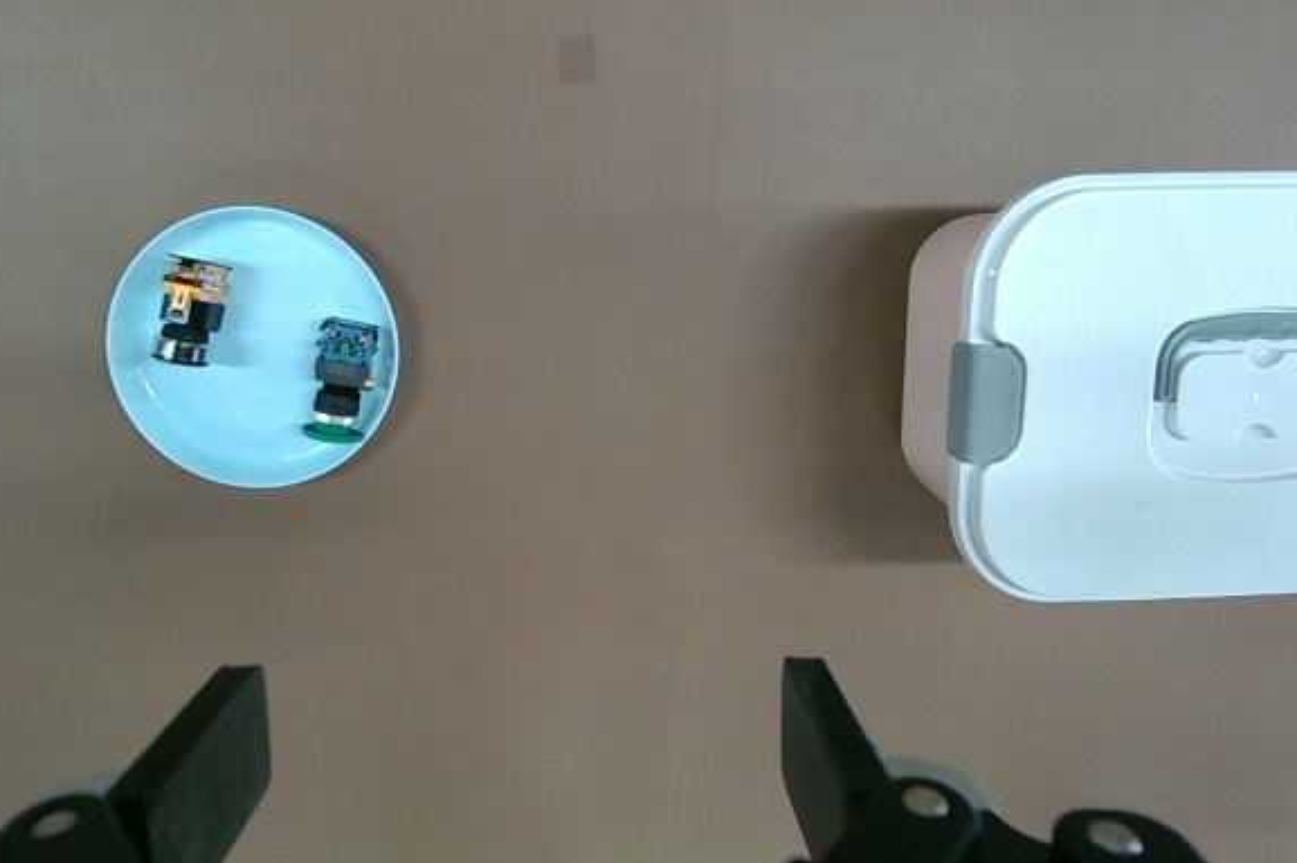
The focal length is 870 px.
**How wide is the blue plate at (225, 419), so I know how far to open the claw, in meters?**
Best guess: 0.186 m.

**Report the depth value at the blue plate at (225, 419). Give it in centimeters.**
Its depth is about 58.2 cm.

